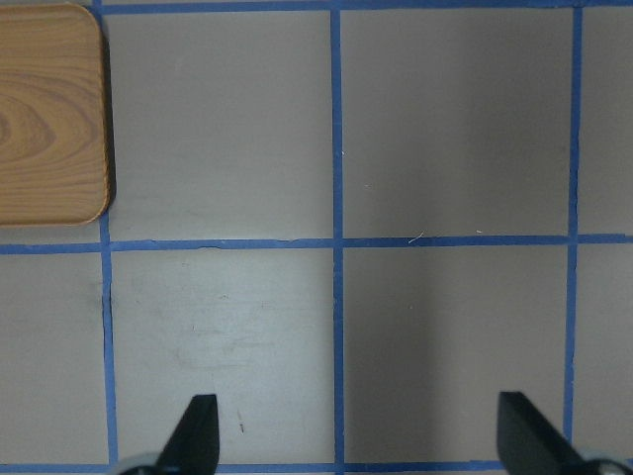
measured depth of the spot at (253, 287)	0.474 m
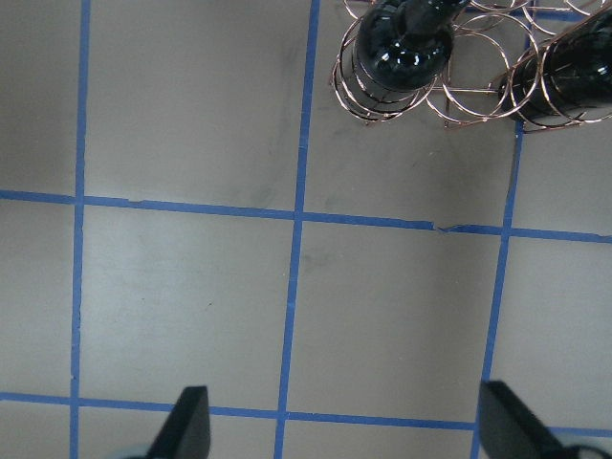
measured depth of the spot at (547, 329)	0.517 m
